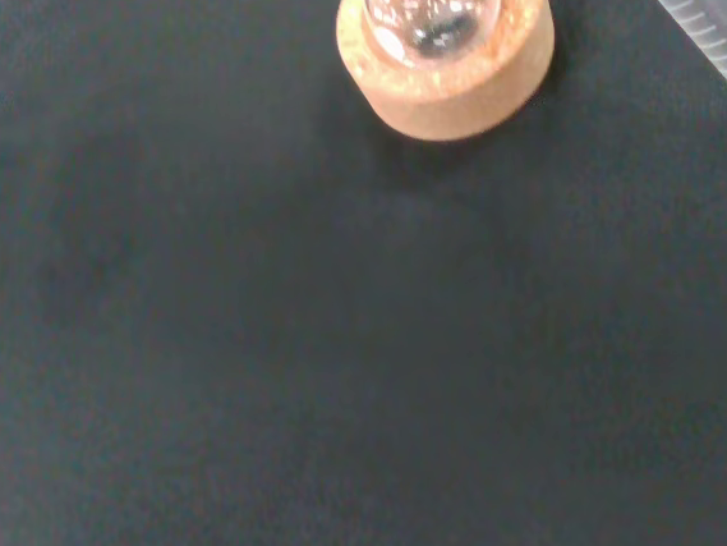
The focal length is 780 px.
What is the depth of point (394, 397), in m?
0.276
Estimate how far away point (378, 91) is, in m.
0.287
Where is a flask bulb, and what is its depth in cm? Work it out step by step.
Position in the image: (428, 18)
Edge pixels: (372, 28), (493, 28)
Span in the image = 493 - 372 = 121 px
Real span ≈ 4.4 cm
Depth = focal length × real span / span in the image = 780 × 4.4 / 121 = 28.4 cm
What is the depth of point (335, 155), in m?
0.317
